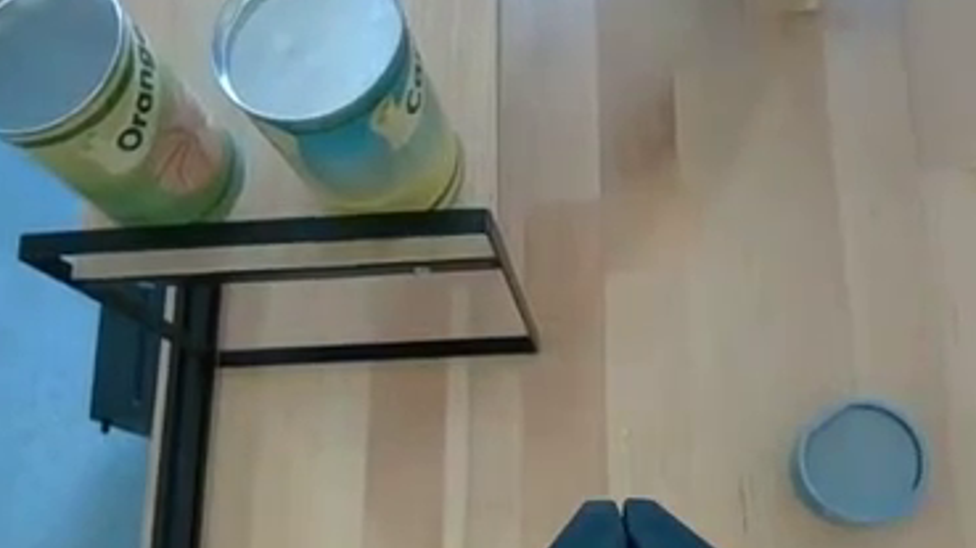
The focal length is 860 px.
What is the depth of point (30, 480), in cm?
143.2
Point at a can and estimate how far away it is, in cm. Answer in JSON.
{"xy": [59, 78], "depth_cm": 30.2}
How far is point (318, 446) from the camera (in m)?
0.511
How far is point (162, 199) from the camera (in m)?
0.351
